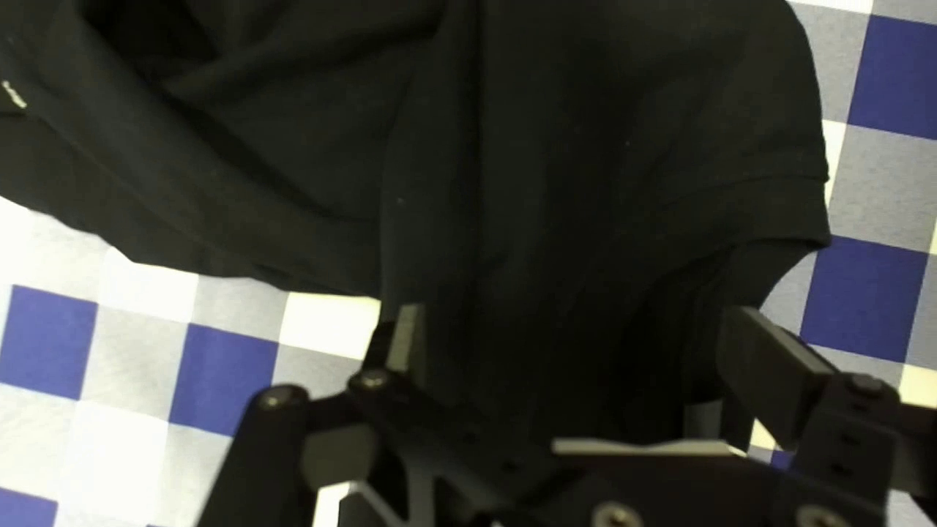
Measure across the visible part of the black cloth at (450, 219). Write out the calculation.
True size ~ 30.2 cm
Opposite edges: (60, 219), (826, 219)
Size in the image = 826 - 60 = 766 px
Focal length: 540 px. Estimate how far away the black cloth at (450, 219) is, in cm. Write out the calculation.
Depth = focal length * true size / size in the image = 540 * 30.2 / 766 = 21.3 cm
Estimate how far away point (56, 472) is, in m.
0.232
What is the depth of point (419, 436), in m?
0.093
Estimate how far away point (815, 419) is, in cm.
9.7
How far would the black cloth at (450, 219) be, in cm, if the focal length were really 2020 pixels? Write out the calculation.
Depth = focal length * true size / size in the image = 2020 * 30.2 / 766 = 79.6 cm
